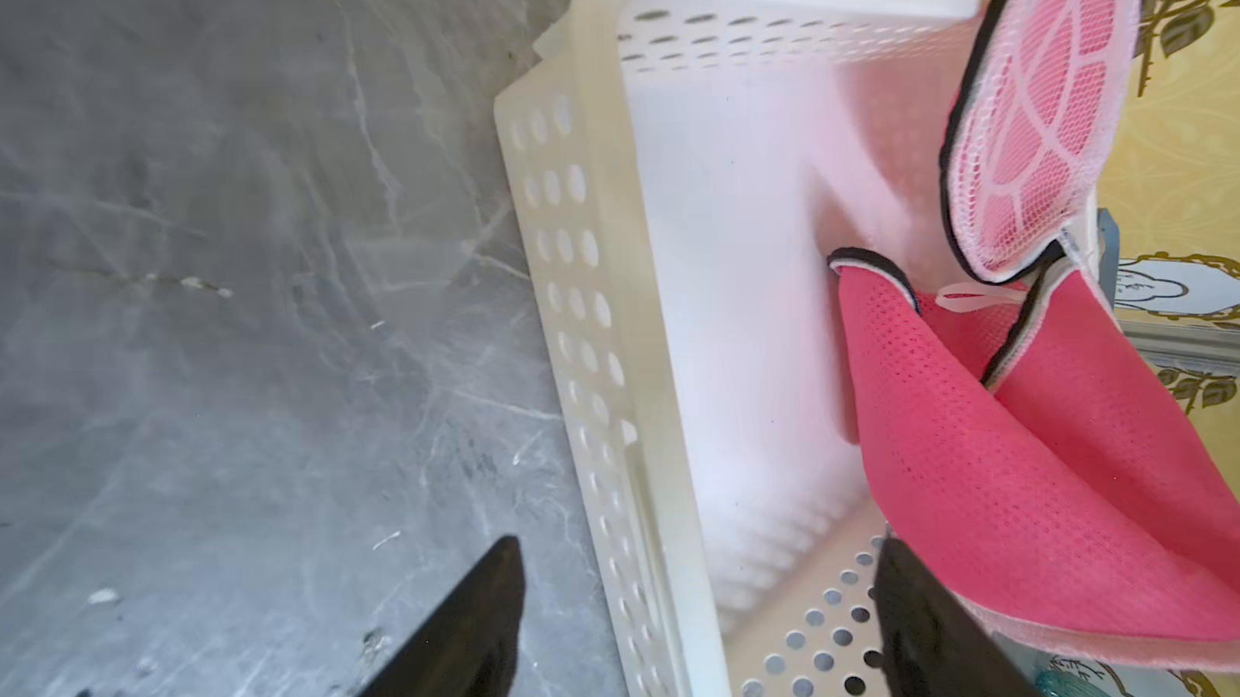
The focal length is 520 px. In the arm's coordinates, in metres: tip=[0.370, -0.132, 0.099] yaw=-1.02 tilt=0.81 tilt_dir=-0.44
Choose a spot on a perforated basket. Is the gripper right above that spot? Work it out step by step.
Perforated basket: at (721, 127)
Where the gripper would land: (496, 428)
Gap right in the image ≈ 0.098 m
Gap up in the image ≈ 0.102 m
Image right, in the arm's axes = (cos(yaw), sin(yaw)) = (cos(-1.02), sin(-1.02)) = (0.523, -0.852)
Image up, in the arm's axes = (-sin(yaw), cos(yaw)) = (0.852, 0.523)
Move = gap right × image right + gap up × image up = 0.098 × (0.523, -0.852) + 0.102 × (0.852, 0.523) = (0.138, -0.030) m
Target = tip + move = (0.370, -0.132) + (0.138, -0.030) = (0.508, -0.162) m
Length of the move = √(0.138² + (-0.030)²) = 0.141 m
Lined up (within 0.02 m)? 0.141 ≥ 0.02, so no
